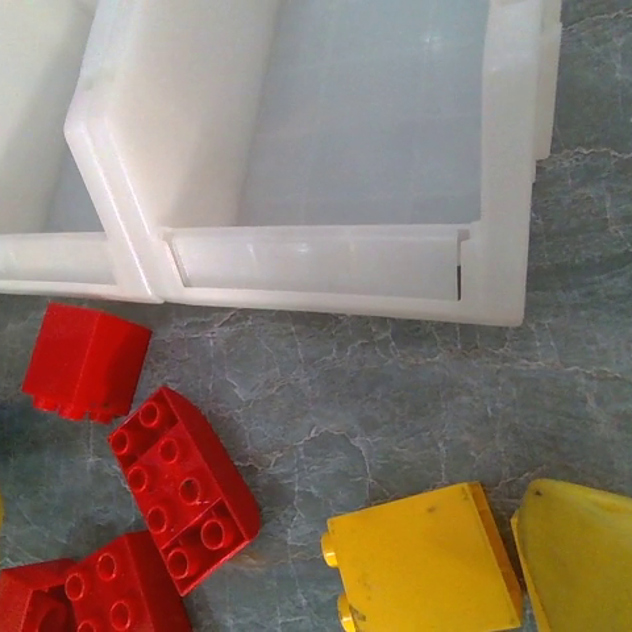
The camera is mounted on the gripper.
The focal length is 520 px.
A vertical partition drawn in the image halfway between the yellow brick at (419, 553) and the red studded brick at (182, 481) splits the picture in two. Which part holds the yellow brick at (419, 553): right or left?
right
If the gripper drifted off the red studded brick at (182, 481) and ended up over the yellow brick at (419, 553), which way did it drift, right or left?
right
